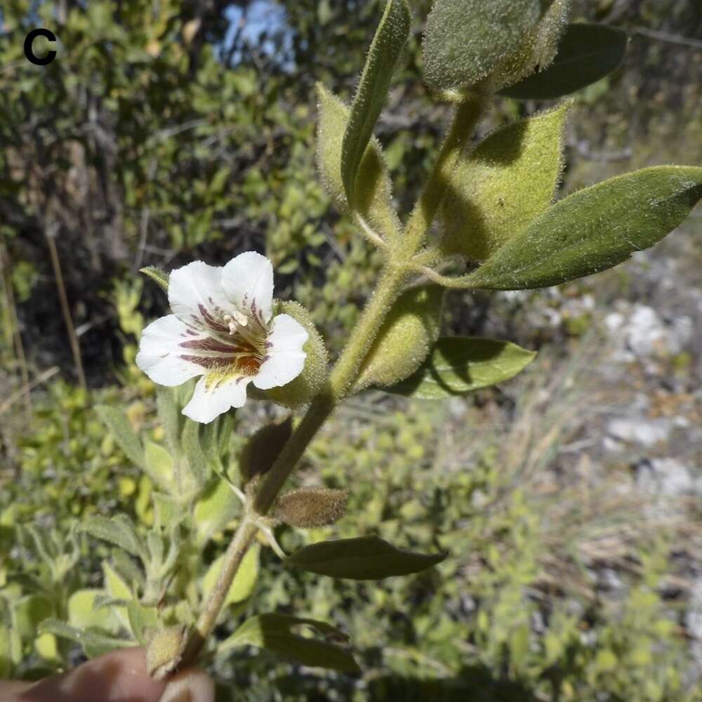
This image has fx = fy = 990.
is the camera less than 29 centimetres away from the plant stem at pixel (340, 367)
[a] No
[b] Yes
[b] Yes
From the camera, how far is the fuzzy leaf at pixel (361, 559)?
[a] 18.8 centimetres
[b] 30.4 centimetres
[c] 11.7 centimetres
[a] 18.8 centimetres
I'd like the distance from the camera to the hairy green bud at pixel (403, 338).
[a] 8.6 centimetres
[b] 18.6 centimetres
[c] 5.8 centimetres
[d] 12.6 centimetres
[b] 18.6 centimetres
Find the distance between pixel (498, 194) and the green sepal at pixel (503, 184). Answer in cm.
0.2 centimetres
